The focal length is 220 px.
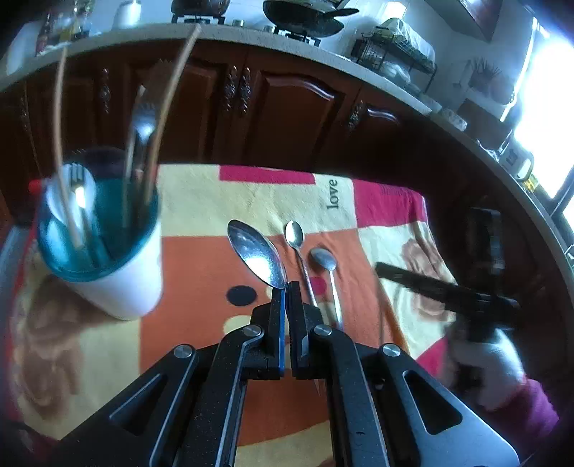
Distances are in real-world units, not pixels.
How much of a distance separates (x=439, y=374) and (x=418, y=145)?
3.011ft

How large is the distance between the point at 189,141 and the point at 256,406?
71.6 cm

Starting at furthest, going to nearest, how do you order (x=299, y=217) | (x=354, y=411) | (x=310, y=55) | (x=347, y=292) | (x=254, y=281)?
(x=310, y=55) > (x=299, y=217) > (x=347, y=292) > (x=254, y=281) > (x=354, y=411)

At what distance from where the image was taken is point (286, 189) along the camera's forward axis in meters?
0.349

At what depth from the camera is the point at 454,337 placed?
156 mm

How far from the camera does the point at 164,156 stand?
0.635 meters

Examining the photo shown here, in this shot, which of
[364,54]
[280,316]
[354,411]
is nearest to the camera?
[354,411]

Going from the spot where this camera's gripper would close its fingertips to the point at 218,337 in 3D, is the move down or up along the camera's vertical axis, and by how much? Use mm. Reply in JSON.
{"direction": "down", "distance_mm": 75}

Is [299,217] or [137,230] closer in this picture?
[137,230]

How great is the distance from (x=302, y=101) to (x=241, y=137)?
0.233 meters

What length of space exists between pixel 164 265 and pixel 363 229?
13.19 inches

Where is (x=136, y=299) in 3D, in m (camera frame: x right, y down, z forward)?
(-0.134, 0.058, 0.162)

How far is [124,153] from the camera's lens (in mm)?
154

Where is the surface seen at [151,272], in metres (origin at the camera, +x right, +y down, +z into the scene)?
(-0.116, 0.032, 0.168)

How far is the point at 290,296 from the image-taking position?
112mm

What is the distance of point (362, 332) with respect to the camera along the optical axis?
0.861 feet

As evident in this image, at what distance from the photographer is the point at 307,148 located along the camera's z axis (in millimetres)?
775

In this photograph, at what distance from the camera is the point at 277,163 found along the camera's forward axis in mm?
798

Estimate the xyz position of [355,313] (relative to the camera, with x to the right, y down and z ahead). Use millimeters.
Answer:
(99, 107, 280)

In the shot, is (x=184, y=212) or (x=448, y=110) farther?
(x=448, y=110)

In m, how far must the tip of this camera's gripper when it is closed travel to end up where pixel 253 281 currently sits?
0.148

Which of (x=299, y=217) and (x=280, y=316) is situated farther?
(x=299, y=217)

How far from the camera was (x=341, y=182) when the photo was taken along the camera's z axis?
39.3cm

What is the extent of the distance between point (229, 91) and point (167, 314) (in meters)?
0.606

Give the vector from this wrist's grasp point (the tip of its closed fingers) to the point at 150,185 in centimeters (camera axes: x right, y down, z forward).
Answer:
(-10.2, -7.3, 1.5)

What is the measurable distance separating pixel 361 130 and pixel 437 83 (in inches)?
33.77

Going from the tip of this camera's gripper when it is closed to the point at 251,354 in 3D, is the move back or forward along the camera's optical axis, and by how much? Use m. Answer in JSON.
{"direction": "back", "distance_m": 0.057}
